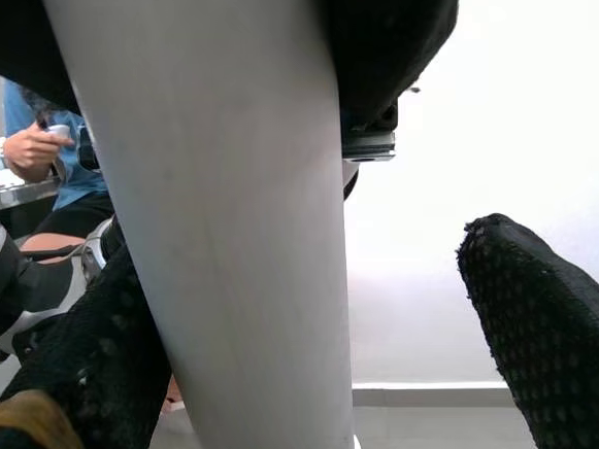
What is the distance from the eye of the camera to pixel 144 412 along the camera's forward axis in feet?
0.220

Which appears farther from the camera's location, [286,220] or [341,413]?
[341,413]

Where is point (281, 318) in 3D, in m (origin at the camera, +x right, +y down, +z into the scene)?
(-0.003, 0.014, 0.062)

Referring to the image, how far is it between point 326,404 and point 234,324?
2.6cm

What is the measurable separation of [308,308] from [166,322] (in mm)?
22

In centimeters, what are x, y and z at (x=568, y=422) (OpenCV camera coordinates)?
(4.0, 2.9, 6.3)

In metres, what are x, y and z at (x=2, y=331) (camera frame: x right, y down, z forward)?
(-0.188, 0.068, 0.261)

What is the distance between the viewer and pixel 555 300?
2.65 inches

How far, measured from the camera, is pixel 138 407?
65 mm

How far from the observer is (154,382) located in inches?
2.77

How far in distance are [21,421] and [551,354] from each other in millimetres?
77

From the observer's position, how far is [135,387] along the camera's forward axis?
65 mm

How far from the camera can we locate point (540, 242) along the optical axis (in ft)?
0.264

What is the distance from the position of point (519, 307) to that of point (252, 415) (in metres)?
0.050

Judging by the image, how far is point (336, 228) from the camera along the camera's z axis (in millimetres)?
64

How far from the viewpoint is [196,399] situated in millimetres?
71

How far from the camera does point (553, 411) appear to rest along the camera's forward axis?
6.7 cm

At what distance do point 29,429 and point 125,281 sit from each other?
2.4 cm
